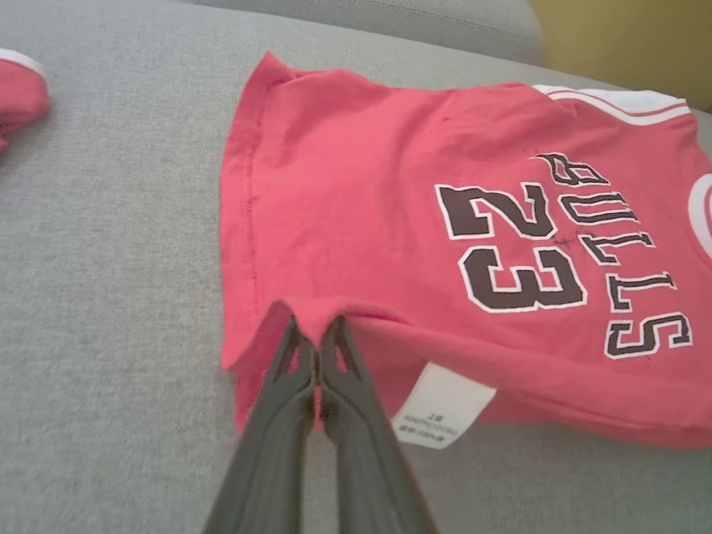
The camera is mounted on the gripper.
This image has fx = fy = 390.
Q1. Say how far the white care label seen at (441, 406) is from the point at (696, 517). Give it in m. Format: JSON
A1. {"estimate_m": 0.199}

Q2. Which is closer: the white care label seen at (441, 406), the point at (446, 184)? Format: JSON
A2. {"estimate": "white care label seen at (441, 406)"}

Q3. Report the depth value at the point at (667, 139). Give it in m. Format: JSON
A3. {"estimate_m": 0.359}

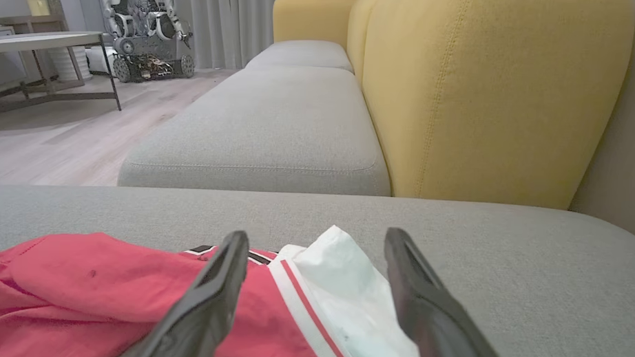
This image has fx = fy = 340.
Q4. Say how far the yellow backrest seen at (491, 76) is from the point at (371, 203). Give it in m. Format: JSON
A4. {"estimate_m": 0.267}

Q5. Which is closer: the yellow backrest seen at (491, 76), the point at (200, 301)? Format: JSON
A5. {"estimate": "point at (200, 301)"}

Q6. Report the depth value at the point at (98, 148). Give it in m. Format: JSON
A6. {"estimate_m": 1.644}

